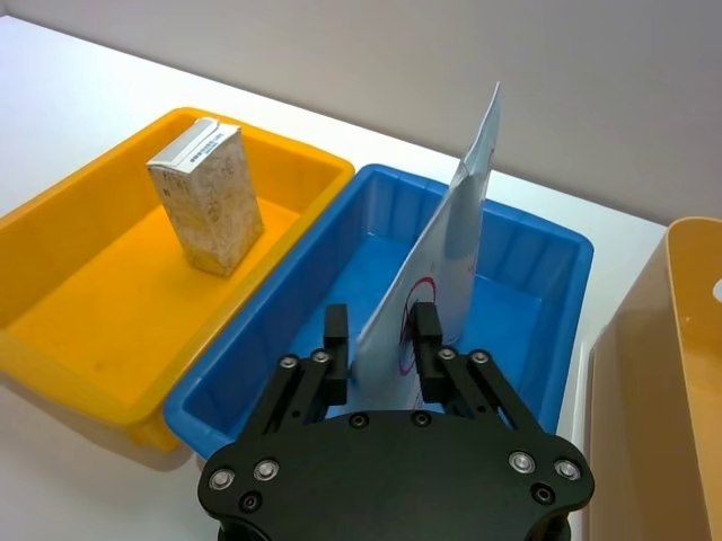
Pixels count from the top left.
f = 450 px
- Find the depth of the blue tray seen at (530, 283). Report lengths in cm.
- 35.1 centimeters
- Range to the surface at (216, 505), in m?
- 0.103 meters
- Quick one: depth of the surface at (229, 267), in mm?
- 348 millimeters
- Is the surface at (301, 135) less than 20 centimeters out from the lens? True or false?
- false
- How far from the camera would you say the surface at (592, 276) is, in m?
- 0.382 meters
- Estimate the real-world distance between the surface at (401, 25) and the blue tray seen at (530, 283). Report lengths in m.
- 0.272 meters
